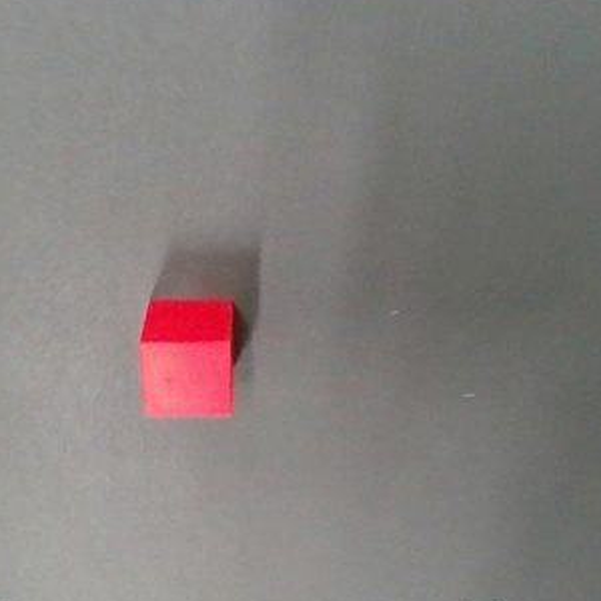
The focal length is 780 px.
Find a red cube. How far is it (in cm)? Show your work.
Position in the image: (189, 335)
Opposite edges: (187, 301), (187, 415)
Size in the image = 415 - 301 = 114 px
Real size: about 4.6 cm
Distance from the camera = focal length * real size / size in the image = 780 * 4.6 / 114 = 31.5 cm
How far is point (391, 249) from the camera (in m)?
0.31
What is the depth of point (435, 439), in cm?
36.1
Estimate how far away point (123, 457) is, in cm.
36.4
